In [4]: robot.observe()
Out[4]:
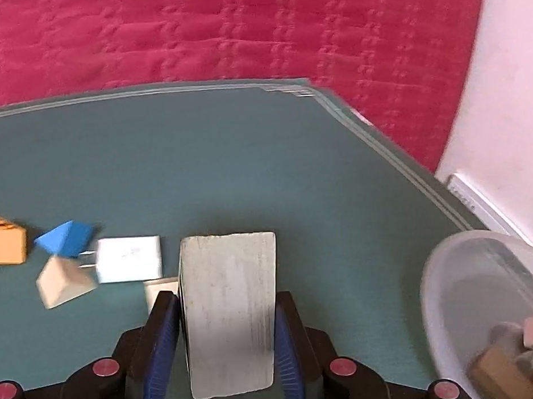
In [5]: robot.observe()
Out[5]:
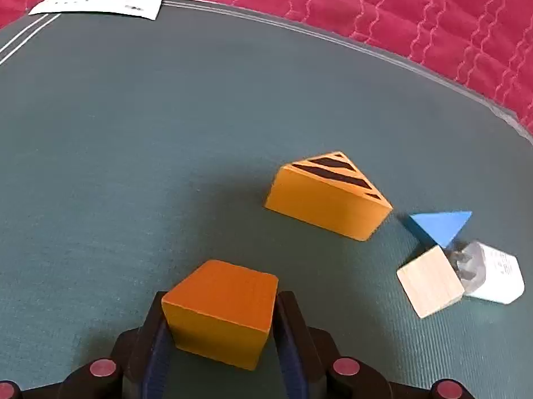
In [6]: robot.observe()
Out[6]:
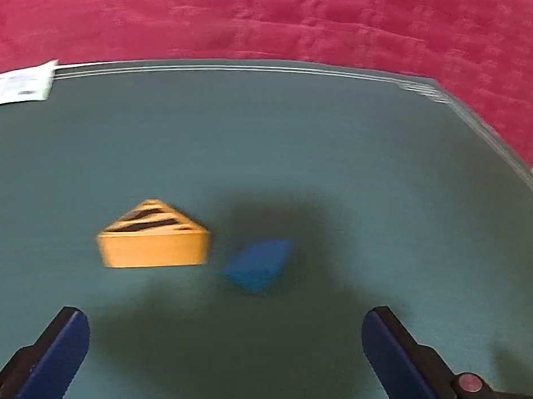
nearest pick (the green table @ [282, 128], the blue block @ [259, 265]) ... blue block
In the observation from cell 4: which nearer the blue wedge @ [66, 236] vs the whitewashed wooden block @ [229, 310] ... whitewashed wooden block
